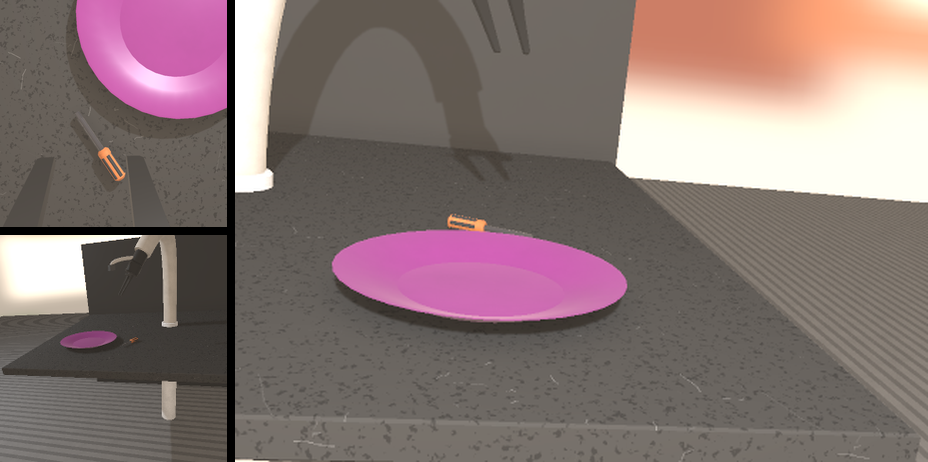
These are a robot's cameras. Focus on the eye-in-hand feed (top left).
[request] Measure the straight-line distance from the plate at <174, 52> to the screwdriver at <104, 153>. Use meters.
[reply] Looks like 0.166 meters.
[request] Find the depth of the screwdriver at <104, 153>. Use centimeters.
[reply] Its depth is about 29.6 centimeters.
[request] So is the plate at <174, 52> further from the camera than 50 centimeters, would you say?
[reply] no
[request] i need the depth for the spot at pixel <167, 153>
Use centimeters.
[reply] Approximately 31.4 centimeters.
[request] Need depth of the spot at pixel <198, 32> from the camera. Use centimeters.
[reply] About 30.4 centimeters from the camera.
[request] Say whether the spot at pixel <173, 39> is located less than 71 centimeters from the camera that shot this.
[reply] yes
